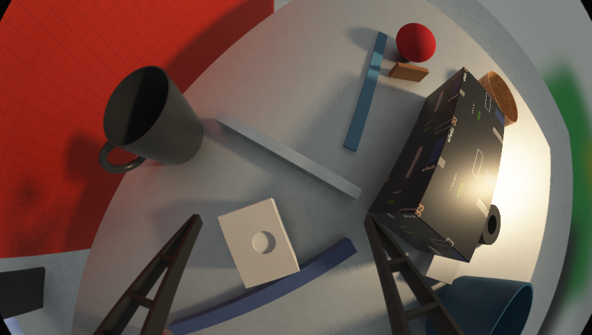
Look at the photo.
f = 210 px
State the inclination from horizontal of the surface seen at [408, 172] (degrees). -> Roughly 90°.
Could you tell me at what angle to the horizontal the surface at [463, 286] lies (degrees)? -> Roughly 83°.
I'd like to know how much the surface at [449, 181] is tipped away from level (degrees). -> Roughly 0°.
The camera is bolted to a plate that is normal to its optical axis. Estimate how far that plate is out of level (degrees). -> Roughly 11°.
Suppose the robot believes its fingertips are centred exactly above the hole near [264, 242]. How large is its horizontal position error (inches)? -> Roughly 1 inch.
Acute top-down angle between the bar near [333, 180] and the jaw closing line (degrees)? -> Roughly 30°.
